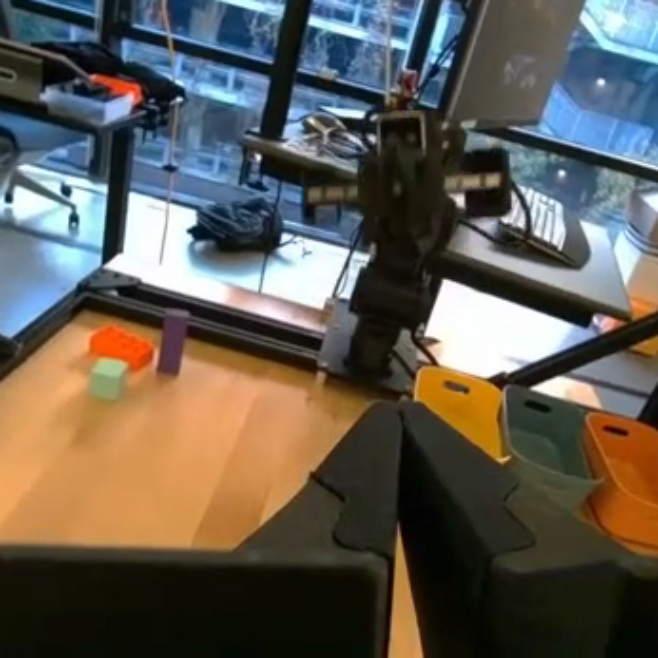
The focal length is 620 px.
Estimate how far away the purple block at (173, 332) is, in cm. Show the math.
True size ≈ 7.9 cm
Edges: (169, 375), (176, 309)
Size in the image = sqrt((176 - 169)^2 + (375 - 309)^2) = 66 px
Depth = focal length * true size / size in the image = 620 * 7.9 / 66 = 74.2 cm
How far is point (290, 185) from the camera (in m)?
1.261
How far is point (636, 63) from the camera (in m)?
3.290
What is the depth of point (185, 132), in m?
3.457
